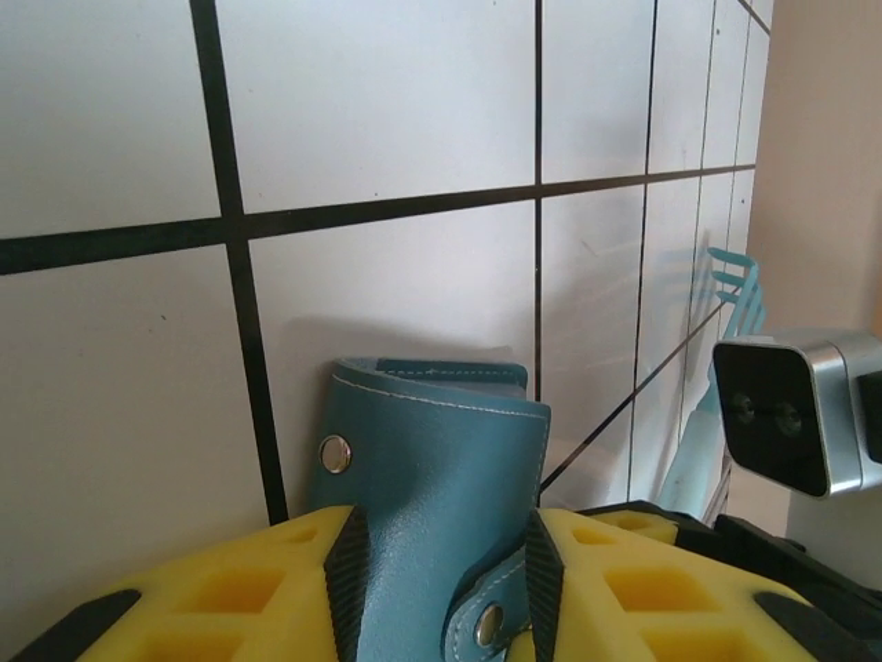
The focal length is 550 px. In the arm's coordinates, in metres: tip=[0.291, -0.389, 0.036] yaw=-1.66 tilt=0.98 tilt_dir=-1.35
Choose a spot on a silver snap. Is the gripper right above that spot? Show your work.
Silver snap: pixel (335, 454)
Going straight down, the gripper lands at: (398, 514)
Error right in the image ~ -0.006 m
Error up in the image ~ 0.012 m
Image right, in the arm's axes = (cos(yaw), sin(yaw)) = (cos(-1.66), sin(-1.66)) = (-0.089, -0.996)
Image up, in the arm's axes = (-sin(yaw), cos(yaw)) = (0.996, -0.089)
Move = error right * image right + error up * image up = -0.006 * (-0.089, -0.996) + 0.012 * (0.996, -0.089) = (0.012, 0.005) m
New position = tip + move = (0.291, -0.389) + (0.012, 0.005) = (0.303, -0.384) m
Distance to move = sqrt(0.012**2 + 0.005**2) = 0.013 m
Lined up (within 0.02 m)? 0.013 < 0.02, so yes
